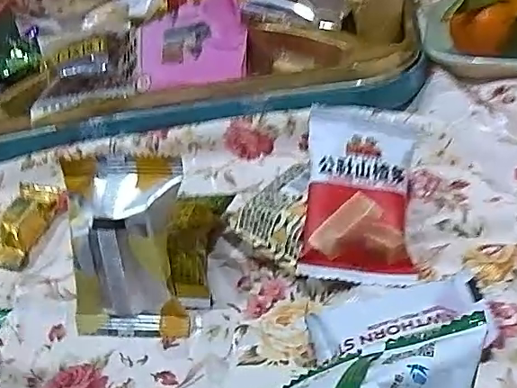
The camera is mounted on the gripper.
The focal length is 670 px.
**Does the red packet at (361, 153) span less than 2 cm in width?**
No.

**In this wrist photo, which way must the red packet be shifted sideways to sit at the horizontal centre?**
Left.

